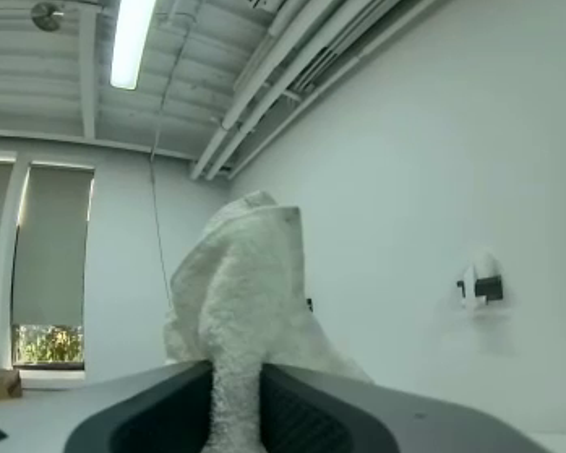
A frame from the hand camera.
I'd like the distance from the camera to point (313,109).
about 1.91 m
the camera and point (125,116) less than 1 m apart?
no
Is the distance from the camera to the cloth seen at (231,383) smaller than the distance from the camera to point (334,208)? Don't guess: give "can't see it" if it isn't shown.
yes
